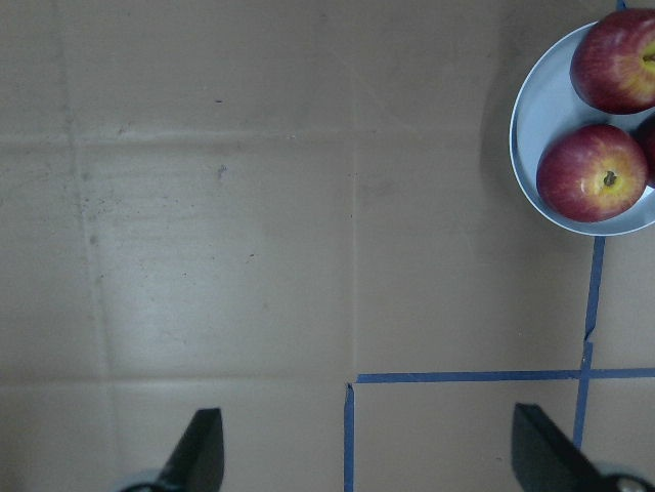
- farther object (the spot at [302, 94] | the spot at [362, 408]): spot at [362, 408]
